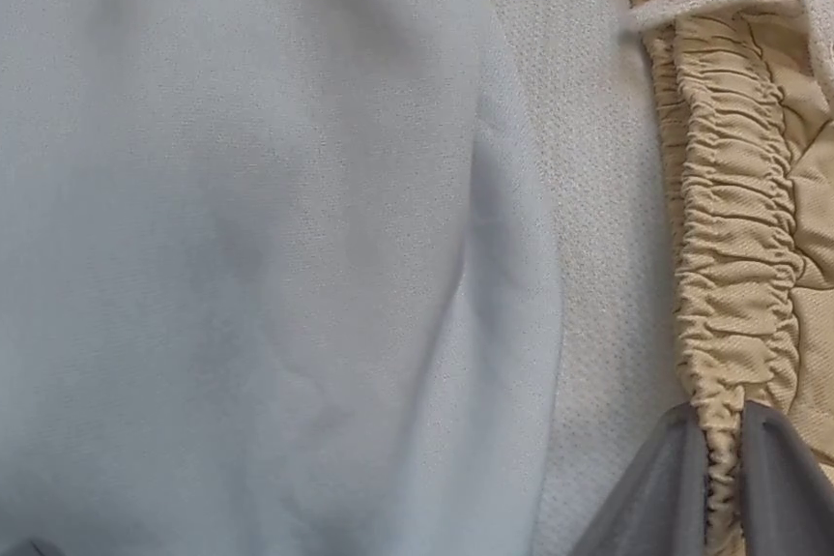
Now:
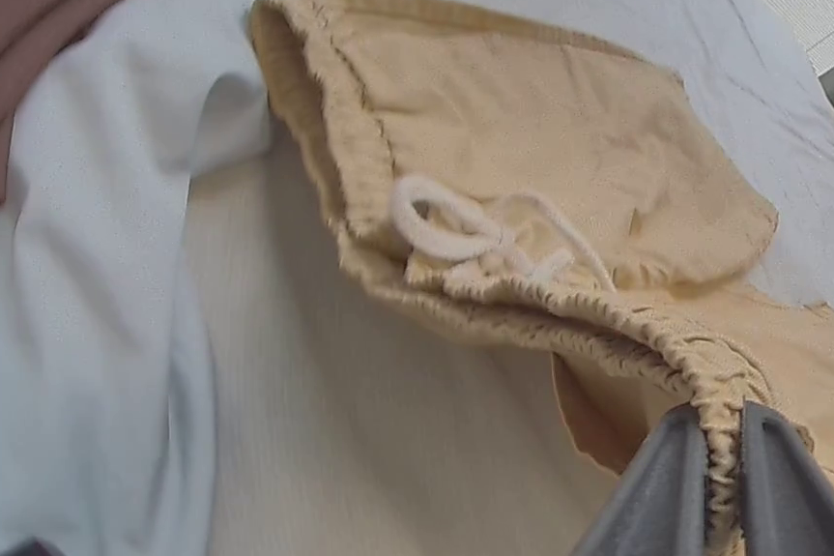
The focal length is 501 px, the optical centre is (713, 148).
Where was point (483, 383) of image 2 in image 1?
out of view
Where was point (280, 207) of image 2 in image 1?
out of view
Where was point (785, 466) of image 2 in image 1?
on the gripper
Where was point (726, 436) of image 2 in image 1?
on the gripper
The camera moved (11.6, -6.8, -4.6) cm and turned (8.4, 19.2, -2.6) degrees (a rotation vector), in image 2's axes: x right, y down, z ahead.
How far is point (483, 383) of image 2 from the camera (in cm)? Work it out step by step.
Same point in image 1: out of view, so can't triangulate
Estimated depth ≈ 22.0 cm
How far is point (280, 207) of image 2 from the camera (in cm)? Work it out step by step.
Same point in image 1: out of view, so can't triangulate
Estimated depth ≈ 18.1 cm
